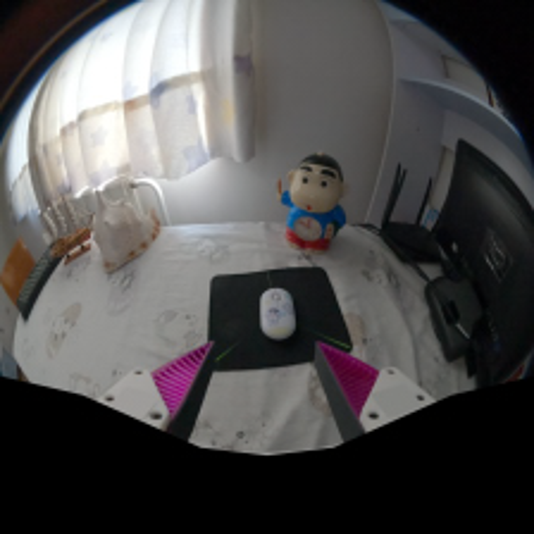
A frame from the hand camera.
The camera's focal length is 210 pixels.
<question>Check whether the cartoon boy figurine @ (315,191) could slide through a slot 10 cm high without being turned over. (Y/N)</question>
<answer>N.</answer>
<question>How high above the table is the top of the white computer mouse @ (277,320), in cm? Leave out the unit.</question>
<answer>3.0</answer>
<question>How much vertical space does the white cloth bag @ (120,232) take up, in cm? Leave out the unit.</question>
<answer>14.2</answer>
